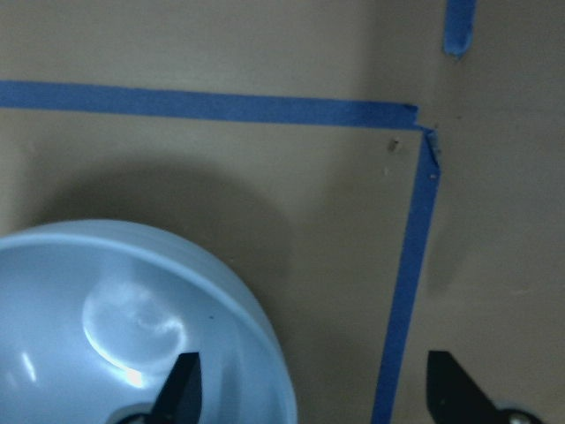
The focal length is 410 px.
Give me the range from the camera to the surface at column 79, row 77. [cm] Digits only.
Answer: 15.4
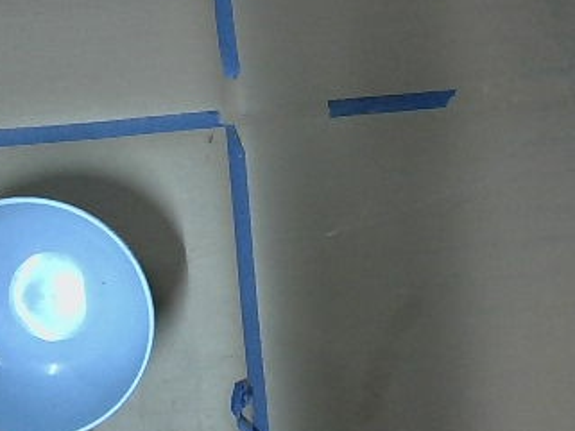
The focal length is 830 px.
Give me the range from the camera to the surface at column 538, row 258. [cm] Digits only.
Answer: 50.2
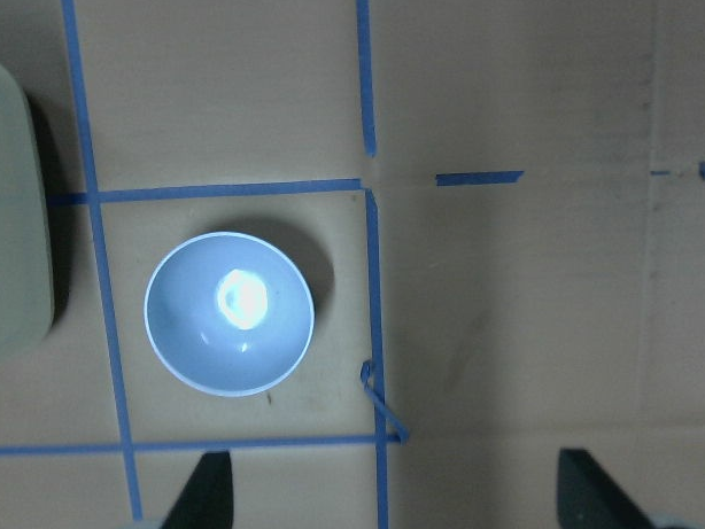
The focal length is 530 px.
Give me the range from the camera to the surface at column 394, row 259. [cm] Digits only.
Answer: 46.8
